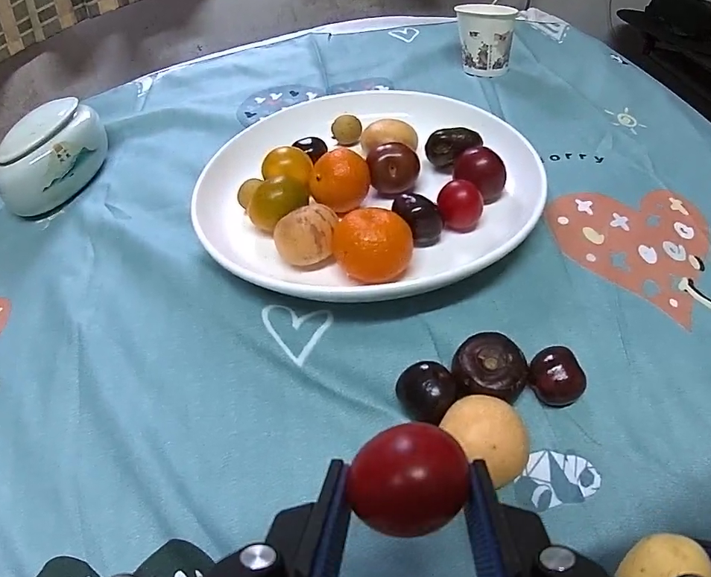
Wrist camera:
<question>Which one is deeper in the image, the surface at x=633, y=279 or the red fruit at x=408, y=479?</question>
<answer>surface at x=633, y=279</answer>
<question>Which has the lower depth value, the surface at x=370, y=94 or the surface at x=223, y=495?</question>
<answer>surface at x=223, y=495</answer>
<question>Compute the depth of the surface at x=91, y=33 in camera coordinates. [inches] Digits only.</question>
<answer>32.9</answer>
